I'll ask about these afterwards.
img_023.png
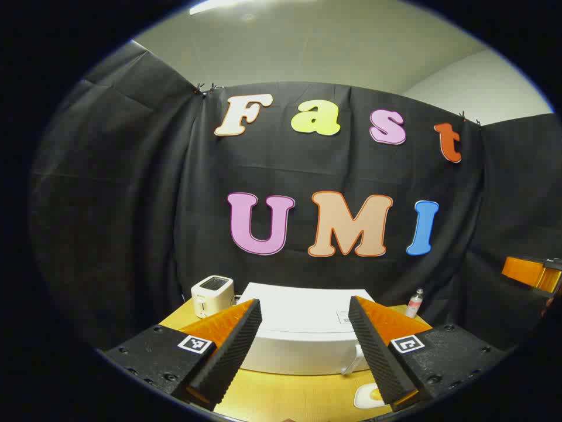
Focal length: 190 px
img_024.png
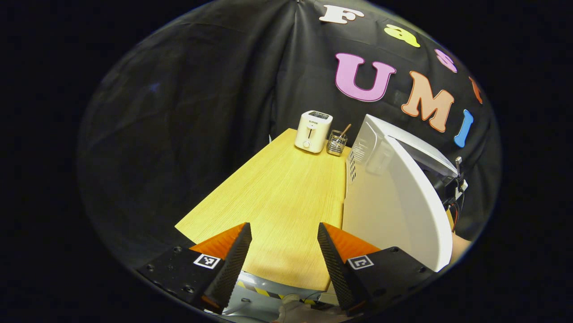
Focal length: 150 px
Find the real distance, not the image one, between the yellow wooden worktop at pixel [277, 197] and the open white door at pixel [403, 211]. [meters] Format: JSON {"result_m": 0.291}
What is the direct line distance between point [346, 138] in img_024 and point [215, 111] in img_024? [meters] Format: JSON {"result_m": 0.567}
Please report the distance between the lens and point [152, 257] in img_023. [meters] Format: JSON {"result_m": 0.720}
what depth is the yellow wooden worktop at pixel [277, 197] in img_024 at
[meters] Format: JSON {"result_m": 0.359}
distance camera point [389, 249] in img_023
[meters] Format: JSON {"result_m": 0.700}
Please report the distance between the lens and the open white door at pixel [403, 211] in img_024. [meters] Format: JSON {"result_m": 0.119}
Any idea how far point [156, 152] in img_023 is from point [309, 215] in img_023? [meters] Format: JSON {"result_m": 0.814}
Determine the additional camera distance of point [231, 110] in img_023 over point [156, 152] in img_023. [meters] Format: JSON {"result_m": 0.123}
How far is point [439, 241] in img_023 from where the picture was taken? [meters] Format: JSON {"result_m": 0.641}
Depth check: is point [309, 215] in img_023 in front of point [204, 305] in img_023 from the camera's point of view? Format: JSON {"result": false}
